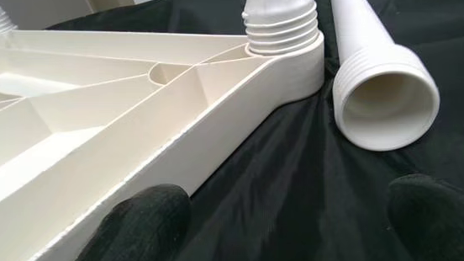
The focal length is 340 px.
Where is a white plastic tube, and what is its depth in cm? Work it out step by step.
Position in the image: (280, 12)
Endpoints: (245, 8), (315, 8)
Apparent size = 315 - 245 = 70 px
True size: about 4.6 cm
Depth = focal length * true size / apparent size = 340 * 4.6 / 70 = 22.3 cm
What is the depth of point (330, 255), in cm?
13.8
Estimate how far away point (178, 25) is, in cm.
46.8
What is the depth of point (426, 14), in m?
0.33
